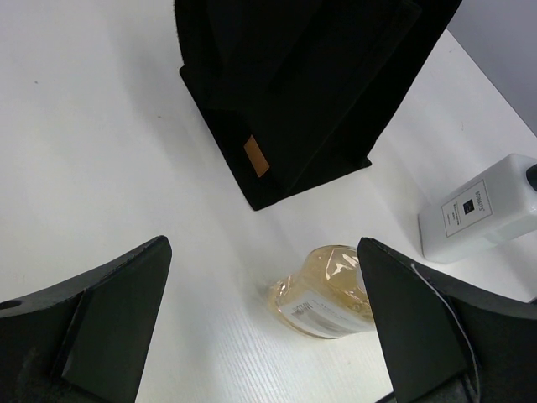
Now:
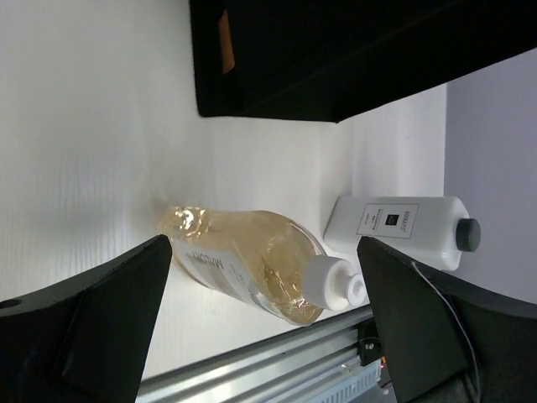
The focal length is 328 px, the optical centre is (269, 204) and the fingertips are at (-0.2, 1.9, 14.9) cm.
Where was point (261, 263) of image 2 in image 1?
[327, 286]
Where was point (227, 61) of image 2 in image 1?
[260, 167]
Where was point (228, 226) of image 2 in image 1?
[299, 273]
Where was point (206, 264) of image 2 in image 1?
[304, 312]
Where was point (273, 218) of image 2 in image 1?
[323, 250]
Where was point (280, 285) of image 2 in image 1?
[349, 294]
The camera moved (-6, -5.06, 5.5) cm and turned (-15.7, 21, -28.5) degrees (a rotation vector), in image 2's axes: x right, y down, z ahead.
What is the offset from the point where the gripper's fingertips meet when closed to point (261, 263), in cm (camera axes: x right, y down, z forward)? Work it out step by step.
Same point in image 1: (327, 286)
Lens distortion: small
With the camera's turn undone = (327, 286) rotated by (15.7, -21, 28.5) degrees = (186, 185)
Shift in y = 185 - 263 = -78 px
Pixels from centre = 185 - 204 = -19 px
Depth = (focal length * move down - pixels from centre * move ahead) / shift = (328 * (-5.06) - (-19) * 5.5) / (-78) = (-1659.68 - (-104.5)) / (-78) = -1555.18 / (-78) = 19.9 cm
Right of the camera = (x - centre x) * depth / focal length = (261 - 269) * 19.9 / 328 = -0.5 cm
Down from the camera = (y - centre y) * depth / focal length = (263 - 204) * 19.9 / 328 = 3.6 cm
Offset = (right, down, depth) - fingertips = (-0.5, 3.6, 19.9) - (-0.2, 1.9, 14.9) = (-0.3, 1.7, 5.0) cm
Is that point where the fingertips would close? no
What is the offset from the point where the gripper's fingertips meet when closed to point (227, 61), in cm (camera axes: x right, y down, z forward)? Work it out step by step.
Same point in image 1: (260, 167)
Lens distortion: small
With the camera's turn undone = (260, 167) rotated by (15.7, -21, 28.5) degrees = (179, 35)
Shift in x = 179 - 227 = -48 px
Pixels from centre = 179 - 269 = -90 px
Depth = (focal length * move right - pixels from centre * move ahead) / shift = (328 * (-6) - (-90) * 5.5) / (-48) = (-1968 - (-495)) / (-48) = -1473 / (-48) = 30.7 cm
Right of the camera = (x - centre x) * depth / focal length = (227 - 269) * 30.7 / 328 = -3.9 cm
Down from the camera = (y - centre y) * depth / focal length = (61 - 204) * 30.7 / 328 = -13.4 cm
Offset = (right, down, depth) - fingertips = (-3.9, -13.4, 30.7) - (-0.2, 1.9, 14.9) = (-3.7, -15.3, 15.8) cm
Is that point where the fingertips would close? no
